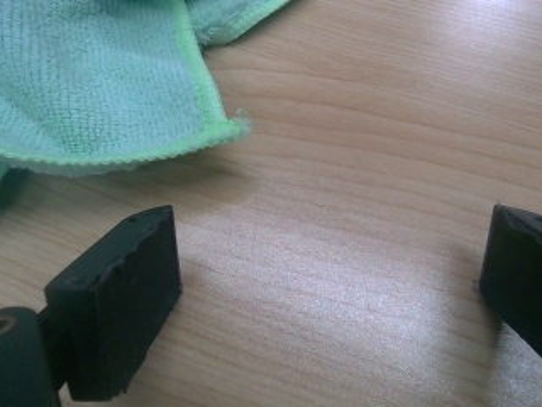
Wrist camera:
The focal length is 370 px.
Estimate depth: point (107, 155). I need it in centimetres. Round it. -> 12 cm.
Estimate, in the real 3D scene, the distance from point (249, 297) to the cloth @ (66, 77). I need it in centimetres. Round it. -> 9 cm.
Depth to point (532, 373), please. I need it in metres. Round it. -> 0.09 m.
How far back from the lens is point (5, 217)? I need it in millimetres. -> 123 mm.
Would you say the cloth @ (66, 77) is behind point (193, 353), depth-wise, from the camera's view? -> Yep.
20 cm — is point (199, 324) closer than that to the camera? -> Yep.
